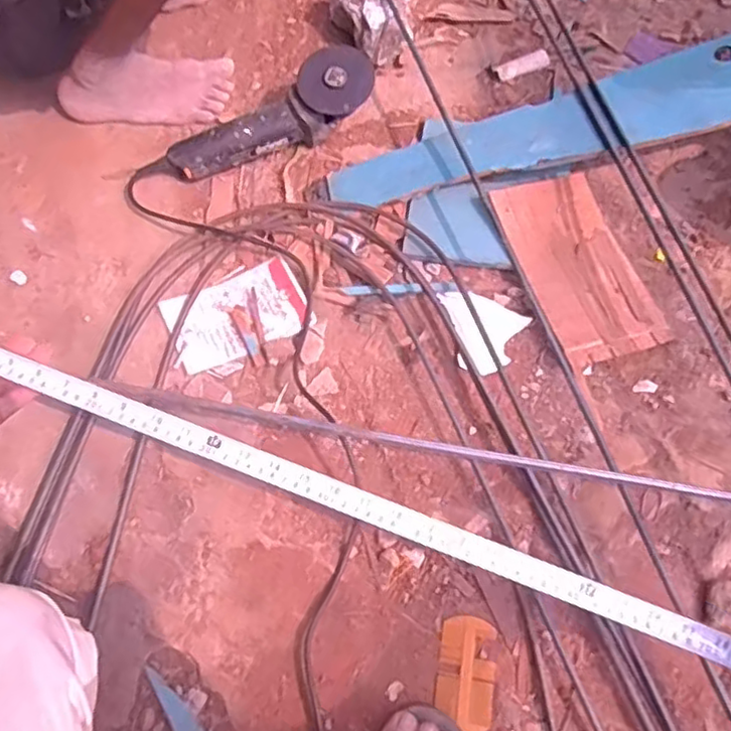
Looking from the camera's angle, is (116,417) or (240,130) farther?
(240,130)

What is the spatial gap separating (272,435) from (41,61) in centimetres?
52.8

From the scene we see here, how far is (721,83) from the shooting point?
76.2cm

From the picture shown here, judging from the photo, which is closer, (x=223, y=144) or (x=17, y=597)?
(x=17, y=597)

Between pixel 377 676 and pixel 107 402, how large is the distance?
0.372 meters

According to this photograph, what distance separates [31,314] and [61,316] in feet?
0.132

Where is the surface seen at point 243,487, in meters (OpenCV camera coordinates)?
(-0.136, 0.135, 0.718)

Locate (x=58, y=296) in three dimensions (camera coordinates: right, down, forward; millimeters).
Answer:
(-389, -87, 823)

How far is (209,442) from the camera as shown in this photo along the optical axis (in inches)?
19.99

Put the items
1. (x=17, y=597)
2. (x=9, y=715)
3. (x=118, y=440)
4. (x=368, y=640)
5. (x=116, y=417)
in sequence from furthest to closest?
(x=118, y=440), (x=368, y=640), (x=116, y=417), (x=17, y=597), (x=9, y=715)

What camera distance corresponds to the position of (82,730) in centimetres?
41.8

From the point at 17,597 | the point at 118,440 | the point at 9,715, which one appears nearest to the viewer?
the point at 9,715

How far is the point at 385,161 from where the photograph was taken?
34.46 inches

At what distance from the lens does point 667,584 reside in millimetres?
634

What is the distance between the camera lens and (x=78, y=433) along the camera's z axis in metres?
0.737

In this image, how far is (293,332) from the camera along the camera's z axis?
31.58 inches

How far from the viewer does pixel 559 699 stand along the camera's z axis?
0.623 meters

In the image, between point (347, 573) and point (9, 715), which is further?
point (347, 573)

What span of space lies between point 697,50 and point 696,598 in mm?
628

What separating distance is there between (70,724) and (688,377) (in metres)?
0.685

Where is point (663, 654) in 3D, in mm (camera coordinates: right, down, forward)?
(289, 281, 636)

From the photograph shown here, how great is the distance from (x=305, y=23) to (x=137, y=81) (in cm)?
28.7

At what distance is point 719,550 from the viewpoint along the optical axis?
2.197 ft
